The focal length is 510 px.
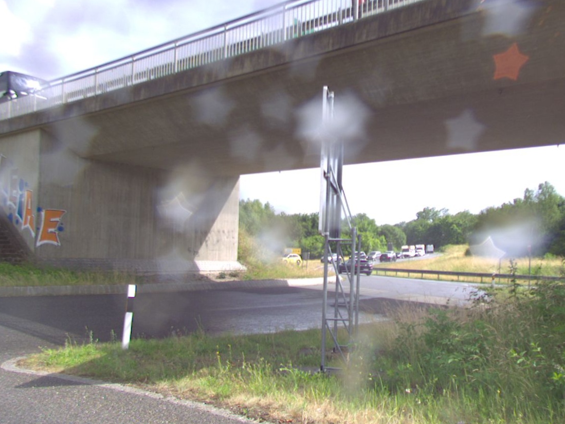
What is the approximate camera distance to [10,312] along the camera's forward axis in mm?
12196

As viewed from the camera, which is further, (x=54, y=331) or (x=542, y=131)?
(x=542, y=131)

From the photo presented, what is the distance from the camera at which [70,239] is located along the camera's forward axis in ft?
73.2

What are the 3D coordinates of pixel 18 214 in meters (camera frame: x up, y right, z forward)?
(-0.15, -11.00, 22.25)

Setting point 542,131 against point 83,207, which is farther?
point 83,207

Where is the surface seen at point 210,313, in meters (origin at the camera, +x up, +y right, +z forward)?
(-2.55, -1.86, 13.22)

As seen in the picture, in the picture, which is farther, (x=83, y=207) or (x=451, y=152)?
(x=83, y=207)

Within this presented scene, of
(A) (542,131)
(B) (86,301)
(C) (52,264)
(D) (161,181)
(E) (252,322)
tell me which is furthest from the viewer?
(D) (161,181)

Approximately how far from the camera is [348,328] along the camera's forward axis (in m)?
9.74

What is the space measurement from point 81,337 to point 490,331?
717cm

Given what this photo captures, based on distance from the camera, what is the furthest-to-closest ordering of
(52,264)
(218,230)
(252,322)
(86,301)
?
1. (218,230)
2. (52,264)
3. (86,301)
4. (252,322)

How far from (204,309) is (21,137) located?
1365cm

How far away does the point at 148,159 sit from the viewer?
22360 millimetres

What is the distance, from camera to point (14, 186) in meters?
22.6

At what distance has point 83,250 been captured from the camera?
2267cm

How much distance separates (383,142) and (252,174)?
10080mm

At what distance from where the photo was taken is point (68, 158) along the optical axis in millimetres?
22344

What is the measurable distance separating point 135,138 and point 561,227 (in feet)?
228

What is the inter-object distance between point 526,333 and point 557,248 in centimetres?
6740

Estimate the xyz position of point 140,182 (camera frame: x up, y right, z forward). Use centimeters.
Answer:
(132, -669, 2501)

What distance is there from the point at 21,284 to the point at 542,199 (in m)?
71.8

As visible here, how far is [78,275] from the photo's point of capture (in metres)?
20.6

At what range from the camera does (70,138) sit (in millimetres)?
21240
